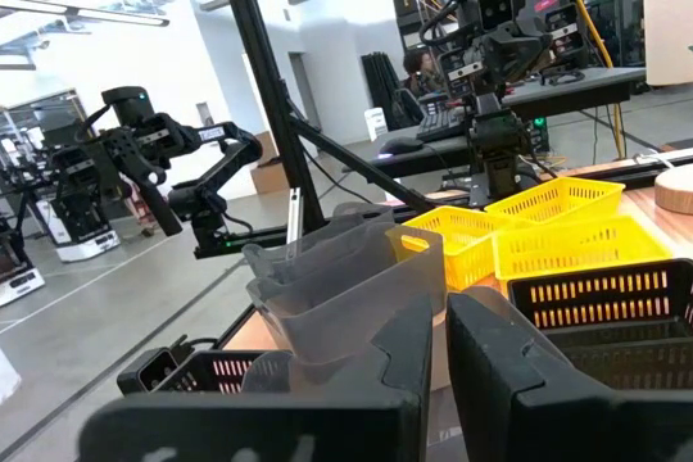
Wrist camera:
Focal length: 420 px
Q: am i left of the black basket at pixel (646, 322)
Write 1 for yes and 0 for no.
A: 1
Q: Based on the wrist camera, what up or down move of the end effector aligns it with the black basket at pixel (646, 322)?
A: 14.3 centimeters down.
Q: How far is it, along the gripper's heading, from the fingertips to the black basket at pixel (646, 322)?
A: 21.6 centimeters.
